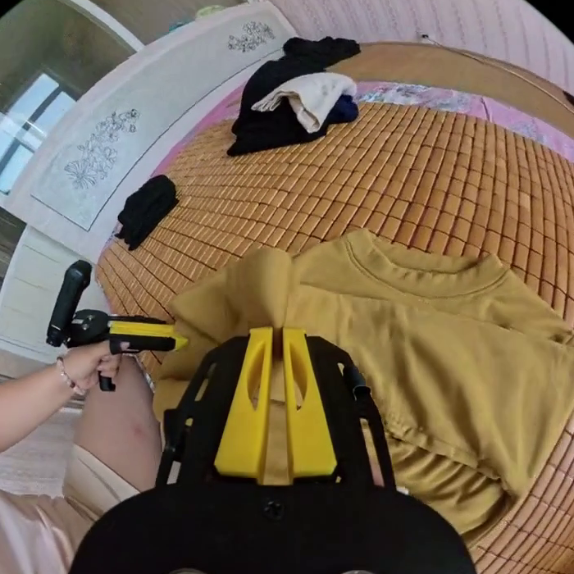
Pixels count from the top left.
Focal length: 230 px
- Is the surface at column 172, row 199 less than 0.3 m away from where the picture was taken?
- no
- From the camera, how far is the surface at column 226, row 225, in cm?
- Depth: 45.8 cm.
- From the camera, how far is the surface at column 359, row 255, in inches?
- Approximately 11.8 in.
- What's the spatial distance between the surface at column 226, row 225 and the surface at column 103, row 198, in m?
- Close to 0.796 m.
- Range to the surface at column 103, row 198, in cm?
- The camera is 78.4 cm from the surface at column 103, row 198.
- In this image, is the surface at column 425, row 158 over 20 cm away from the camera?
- yes
